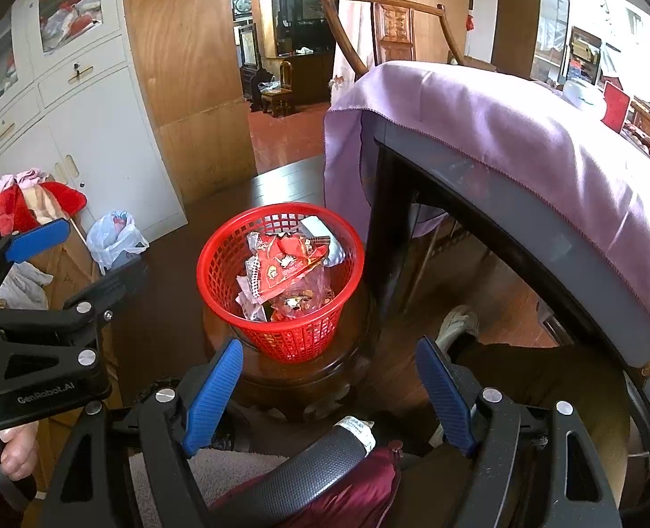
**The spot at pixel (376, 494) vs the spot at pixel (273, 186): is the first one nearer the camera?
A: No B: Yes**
B

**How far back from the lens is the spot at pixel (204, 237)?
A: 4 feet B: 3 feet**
A

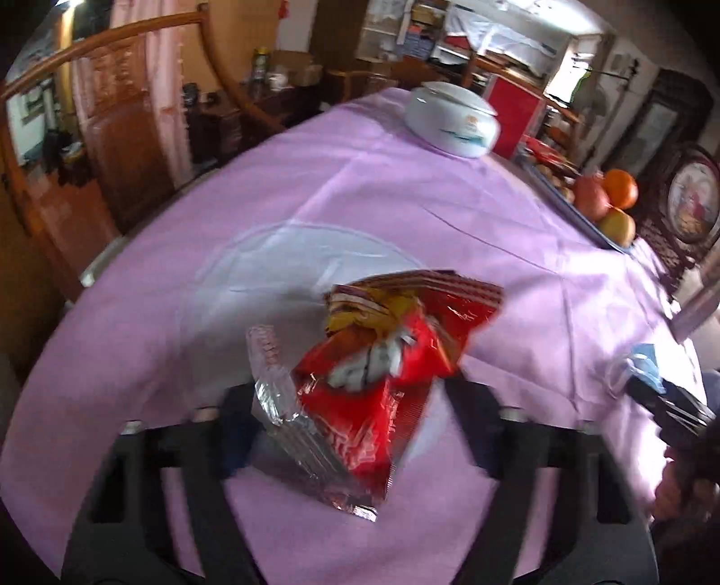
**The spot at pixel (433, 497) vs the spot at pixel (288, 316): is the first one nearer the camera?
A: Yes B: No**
A

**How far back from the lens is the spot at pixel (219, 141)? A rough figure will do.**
4 feet.

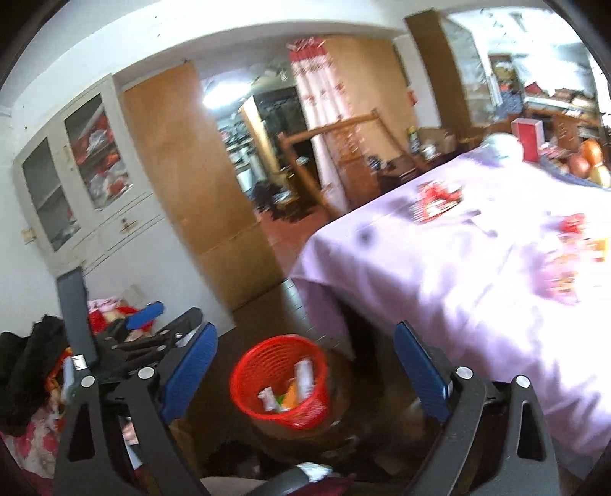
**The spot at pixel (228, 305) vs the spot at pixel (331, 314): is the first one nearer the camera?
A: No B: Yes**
A

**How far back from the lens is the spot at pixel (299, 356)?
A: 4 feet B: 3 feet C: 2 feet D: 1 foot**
C

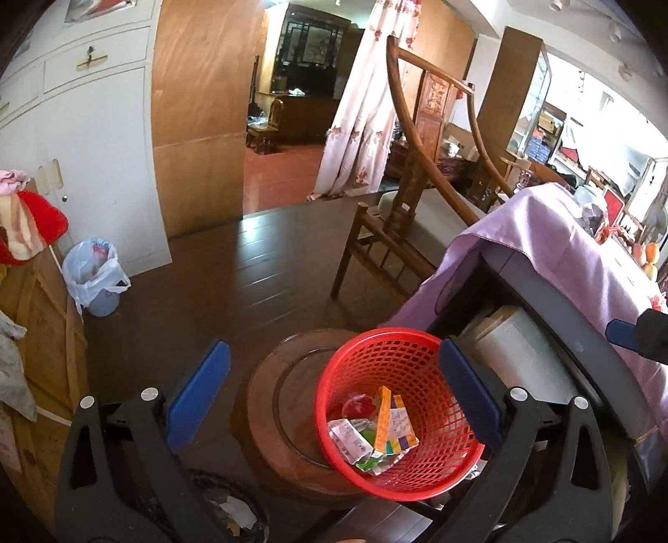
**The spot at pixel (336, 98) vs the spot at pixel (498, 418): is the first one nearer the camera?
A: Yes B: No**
B

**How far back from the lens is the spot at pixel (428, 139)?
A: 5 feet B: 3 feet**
B

